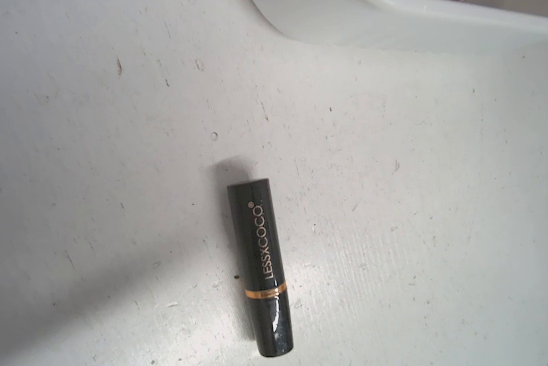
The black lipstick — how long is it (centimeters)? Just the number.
7.9
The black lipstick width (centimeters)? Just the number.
2.0
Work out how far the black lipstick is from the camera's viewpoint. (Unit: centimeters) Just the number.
15.0
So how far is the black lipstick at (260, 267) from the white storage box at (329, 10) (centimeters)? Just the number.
10.4
